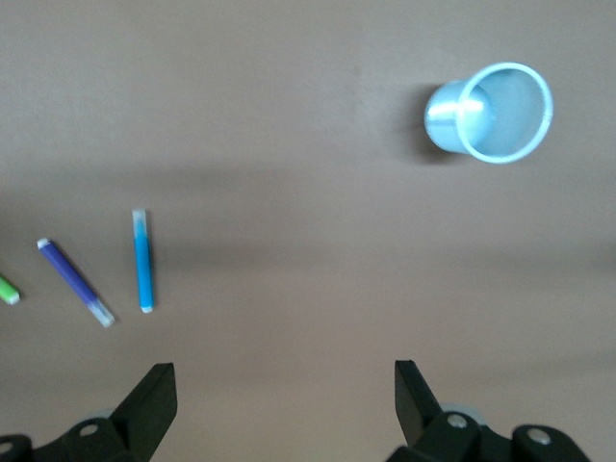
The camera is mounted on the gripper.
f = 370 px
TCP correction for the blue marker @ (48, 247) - left by 310 millimeters; up by 7 millimeters
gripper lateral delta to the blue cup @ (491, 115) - right by 226 millimeters
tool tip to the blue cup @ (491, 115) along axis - 288 millimeters
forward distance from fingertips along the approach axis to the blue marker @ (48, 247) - 299 millimeters
